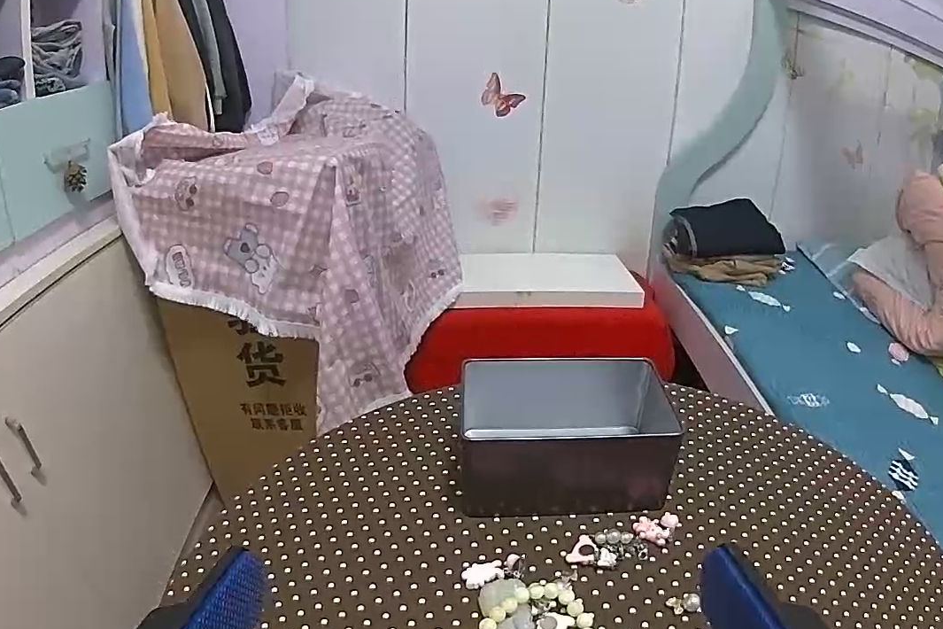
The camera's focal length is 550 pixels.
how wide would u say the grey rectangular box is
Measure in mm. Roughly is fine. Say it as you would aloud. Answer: one hundred forty-three millimetres
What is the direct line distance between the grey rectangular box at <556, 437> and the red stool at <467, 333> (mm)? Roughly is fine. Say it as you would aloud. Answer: one thousand one hundred thirty-nine millimetres
